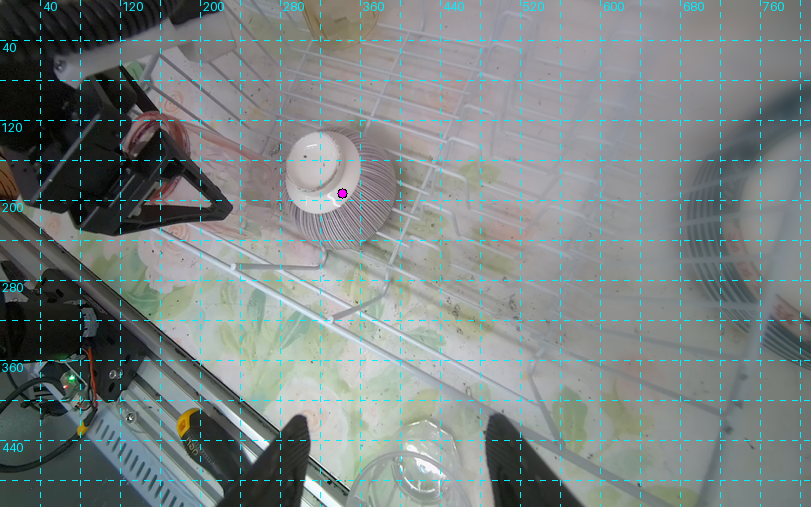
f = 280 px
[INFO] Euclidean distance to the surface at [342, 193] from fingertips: 18 centimeters
